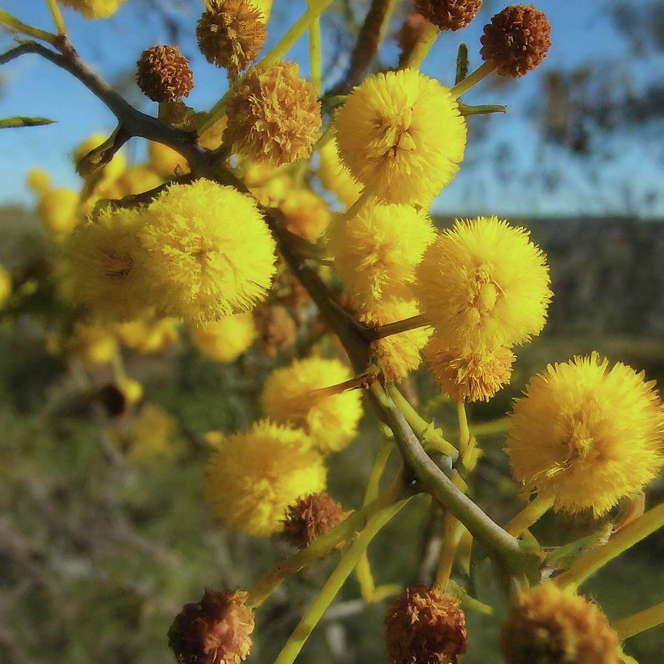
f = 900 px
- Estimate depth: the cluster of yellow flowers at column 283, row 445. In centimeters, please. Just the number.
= 9
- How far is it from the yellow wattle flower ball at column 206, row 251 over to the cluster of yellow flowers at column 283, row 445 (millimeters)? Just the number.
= 25
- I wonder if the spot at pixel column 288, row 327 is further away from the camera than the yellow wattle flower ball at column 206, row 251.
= Yes
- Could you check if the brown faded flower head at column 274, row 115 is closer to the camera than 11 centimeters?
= Yes
